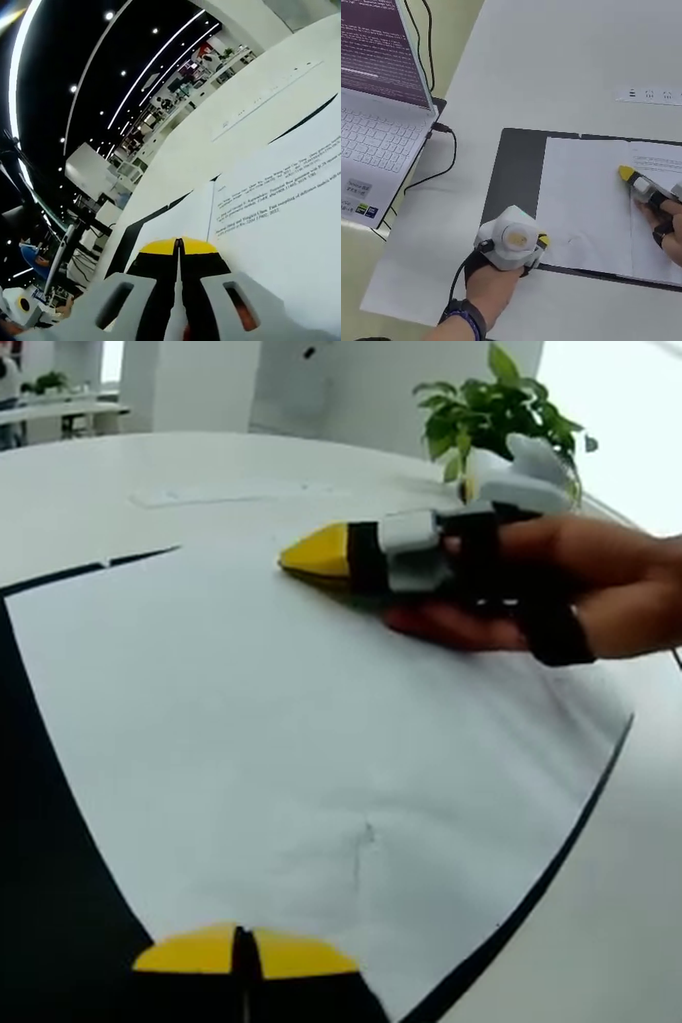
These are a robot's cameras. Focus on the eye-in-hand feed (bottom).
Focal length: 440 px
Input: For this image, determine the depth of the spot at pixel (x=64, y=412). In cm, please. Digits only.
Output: 154.5
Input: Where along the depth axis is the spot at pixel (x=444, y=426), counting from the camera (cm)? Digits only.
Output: 78.7
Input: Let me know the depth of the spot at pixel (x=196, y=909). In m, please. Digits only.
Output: 0.112
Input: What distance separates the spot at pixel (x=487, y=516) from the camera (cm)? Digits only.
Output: 21.4
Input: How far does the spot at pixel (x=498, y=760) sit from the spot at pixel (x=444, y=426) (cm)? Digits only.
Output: 83.9
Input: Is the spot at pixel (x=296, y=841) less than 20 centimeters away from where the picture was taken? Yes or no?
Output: yes
